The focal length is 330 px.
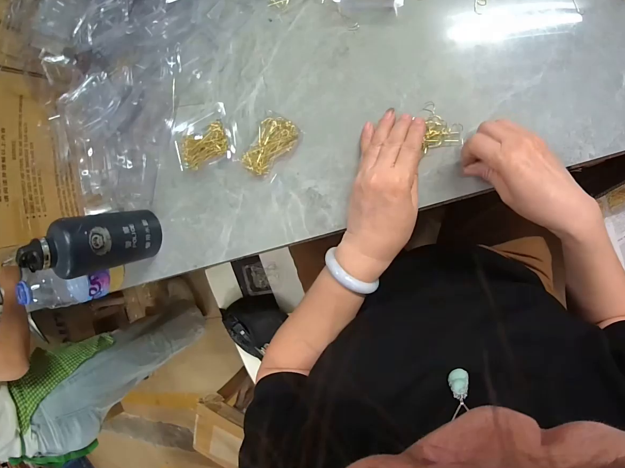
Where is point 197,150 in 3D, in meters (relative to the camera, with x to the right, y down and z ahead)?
(-0.149, -0.105, 0.392)

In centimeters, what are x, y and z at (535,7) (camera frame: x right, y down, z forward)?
(26.7, -28.2, 26.0)

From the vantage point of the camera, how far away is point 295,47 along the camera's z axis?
35.0 centimetres

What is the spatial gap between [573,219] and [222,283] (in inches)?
27.42

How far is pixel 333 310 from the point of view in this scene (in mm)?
331

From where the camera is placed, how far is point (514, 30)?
27.4 cm

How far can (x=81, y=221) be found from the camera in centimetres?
31.0

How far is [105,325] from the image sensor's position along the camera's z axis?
1.25 meters

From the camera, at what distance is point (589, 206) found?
214mm

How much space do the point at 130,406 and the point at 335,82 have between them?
6.751ft

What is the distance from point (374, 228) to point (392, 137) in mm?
93

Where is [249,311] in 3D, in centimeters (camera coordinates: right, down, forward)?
(-13.9, 16.9, 69.8)

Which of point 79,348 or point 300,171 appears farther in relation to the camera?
point 79,348

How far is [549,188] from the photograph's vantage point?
224 mm

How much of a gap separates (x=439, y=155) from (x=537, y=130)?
0.398ft

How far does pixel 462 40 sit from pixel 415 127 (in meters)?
0.13

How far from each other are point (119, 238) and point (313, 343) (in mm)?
264

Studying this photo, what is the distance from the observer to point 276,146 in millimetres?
362

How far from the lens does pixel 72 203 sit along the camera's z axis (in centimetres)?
40.3
